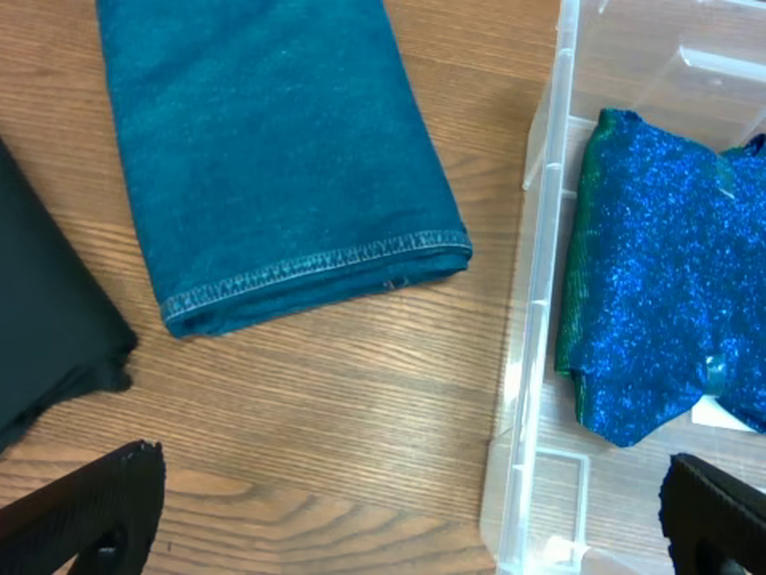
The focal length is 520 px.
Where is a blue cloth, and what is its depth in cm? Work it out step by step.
Pixel: (297, 216)
Opposite edges: (126, 175), (414, 103)
Span in the image = √((414 - 126)² + (175 - 103)²) = 297 px
Physical span ≈ 21.1 cm
Depth = focal length × physical span / span in the image = 520 × 21.1 / 297 = 36.9 cm
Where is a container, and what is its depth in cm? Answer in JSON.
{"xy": [730, 69], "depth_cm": 36.7}
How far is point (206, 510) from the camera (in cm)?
33.9
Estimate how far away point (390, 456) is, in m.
0.359
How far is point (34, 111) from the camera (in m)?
0.417
